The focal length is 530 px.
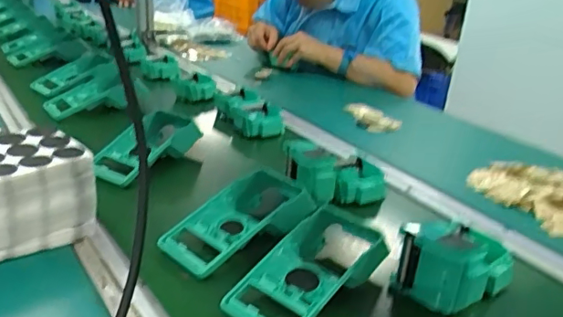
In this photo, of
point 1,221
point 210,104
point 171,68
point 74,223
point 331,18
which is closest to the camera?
point 1,221

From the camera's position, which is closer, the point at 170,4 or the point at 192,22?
the point at 192,22

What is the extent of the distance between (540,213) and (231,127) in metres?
0.50

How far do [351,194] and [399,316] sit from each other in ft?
0.72

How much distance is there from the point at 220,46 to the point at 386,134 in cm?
75.0

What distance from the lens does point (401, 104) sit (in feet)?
3.80

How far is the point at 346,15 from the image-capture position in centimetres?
129.6

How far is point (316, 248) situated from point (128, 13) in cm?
163.4

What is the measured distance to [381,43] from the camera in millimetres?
1225

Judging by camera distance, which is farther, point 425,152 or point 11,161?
point 425,152

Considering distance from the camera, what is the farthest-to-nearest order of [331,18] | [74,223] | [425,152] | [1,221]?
[331,18] > [425,152] > [74,223] > [1,221]

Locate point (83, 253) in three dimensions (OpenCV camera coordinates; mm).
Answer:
(-218, 105, 559)

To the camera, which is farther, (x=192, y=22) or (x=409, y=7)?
(x=192, y=22)

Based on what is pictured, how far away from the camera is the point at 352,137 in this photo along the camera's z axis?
0.99m

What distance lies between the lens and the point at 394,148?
3.169ft

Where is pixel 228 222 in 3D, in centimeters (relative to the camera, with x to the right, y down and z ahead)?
(-6.3, 7.5, 61.7)

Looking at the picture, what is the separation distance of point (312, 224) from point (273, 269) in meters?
0.07

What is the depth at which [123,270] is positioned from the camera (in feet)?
1.79

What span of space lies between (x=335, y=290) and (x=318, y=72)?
832mm

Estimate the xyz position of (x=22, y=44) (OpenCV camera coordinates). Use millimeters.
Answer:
(-689, -304, 1346)

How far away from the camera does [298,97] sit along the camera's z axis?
121.0 centimetres

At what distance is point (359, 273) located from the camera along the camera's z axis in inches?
20.73

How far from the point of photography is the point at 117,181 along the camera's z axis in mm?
720
